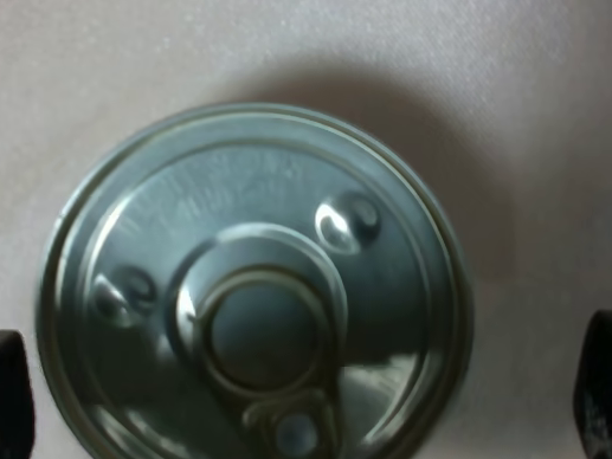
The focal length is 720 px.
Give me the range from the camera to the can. Approximately 11.9 centimetres.
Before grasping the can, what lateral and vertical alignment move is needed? About 1.8 centimetres to the left and 1.1 centimetres up.
